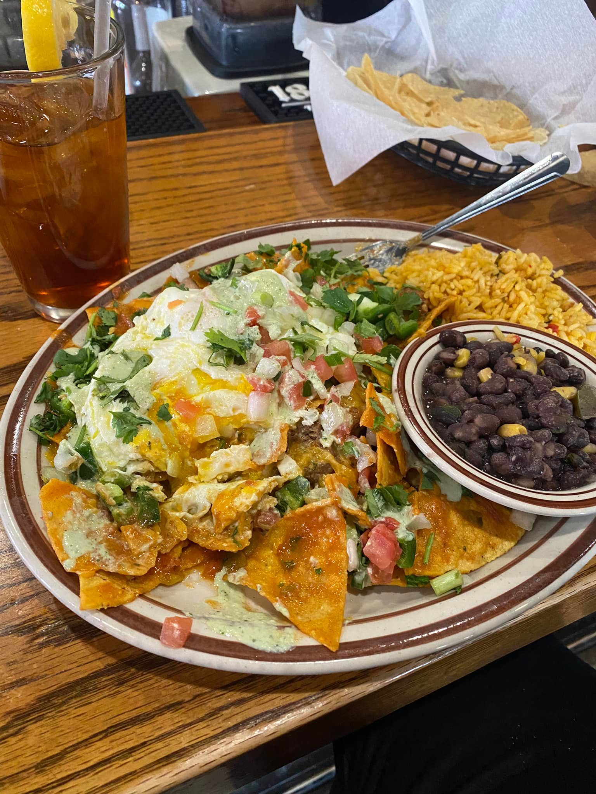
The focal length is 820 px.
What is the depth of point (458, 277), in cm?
53.0
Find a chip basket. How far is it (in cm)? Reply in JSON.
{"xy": [458, 162], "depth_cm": 63.5}
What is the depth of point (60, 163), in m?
0.442
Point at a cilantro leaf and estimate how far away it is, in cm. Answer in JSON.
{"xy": [226, 349], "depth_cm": 42.3}
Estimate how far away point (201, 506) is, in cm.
39.3
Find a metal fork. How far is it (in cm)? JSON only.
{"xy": [489, 201], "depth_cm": 56.6}
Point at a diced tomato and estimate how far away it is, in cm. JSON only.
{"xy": [382, 546], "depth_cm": 38.8}
